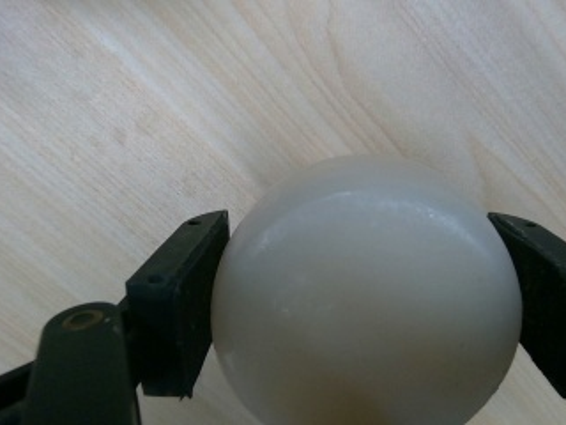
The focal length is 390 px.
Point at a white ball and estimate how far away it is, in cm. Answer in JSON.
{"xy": [367, 303], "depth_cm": 7.2}
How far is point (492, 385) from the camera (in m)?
0.077
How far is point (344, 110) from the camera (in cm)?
13.6
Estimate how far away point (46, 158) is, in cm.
13.7
